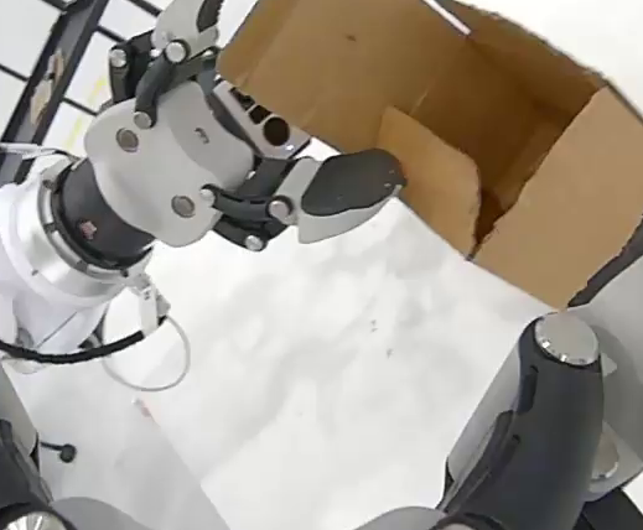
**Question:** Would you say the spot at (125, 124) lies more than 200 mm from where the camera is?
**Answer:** yes

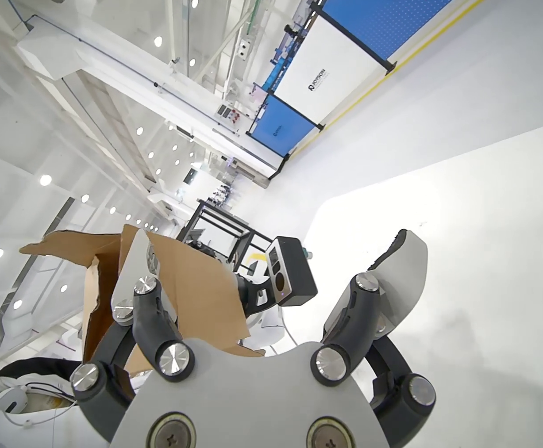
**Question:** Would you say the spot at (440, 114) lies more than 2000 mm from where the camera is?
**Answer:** no

